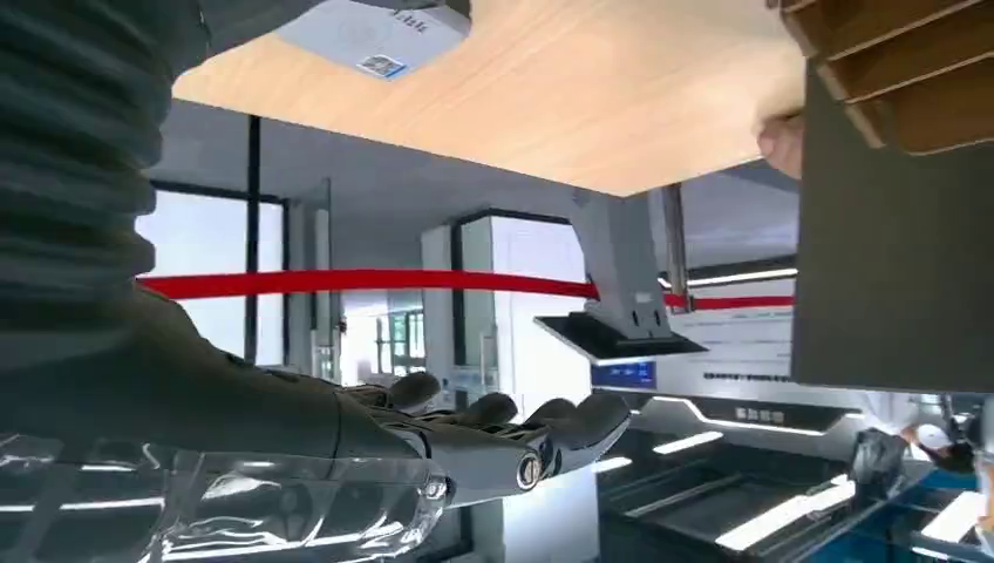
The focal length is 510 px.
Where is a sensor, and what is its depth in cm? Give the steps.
Location: (376, 28)
Edge pixels: (278, 34), (455, 46)
Span in pixels = sqrt((455 - 278)**2 + (46 - 34)**2) = 177 px
Real span ~ 10.5 cm
Depth = focal length * real span / span in pixels = 510 * 10.5 / 177 = 30.3 cm
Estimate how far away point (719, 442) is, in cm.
793.8
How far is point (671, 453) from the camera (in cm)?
748.0
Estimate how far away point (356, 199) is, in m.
3.43
